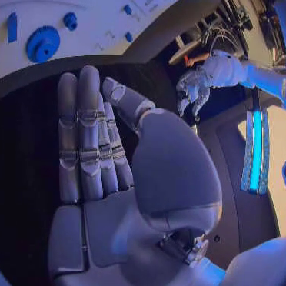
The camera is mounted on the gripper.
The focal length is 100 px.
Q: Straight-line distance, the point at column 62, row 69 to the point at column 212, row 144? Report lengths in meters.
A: 2.47 m
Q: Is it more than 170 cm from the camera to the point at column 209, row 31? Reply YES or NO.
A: NO
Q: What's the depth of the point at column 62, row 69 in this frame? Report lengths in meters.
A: 0.19 m
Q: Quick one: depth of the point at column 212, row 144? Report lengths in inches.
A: 77 in
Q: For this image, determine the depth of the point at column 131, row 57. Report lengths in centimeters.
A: 44 cm
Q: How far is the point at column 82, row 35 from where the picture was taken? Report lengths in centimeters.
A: 15 cm
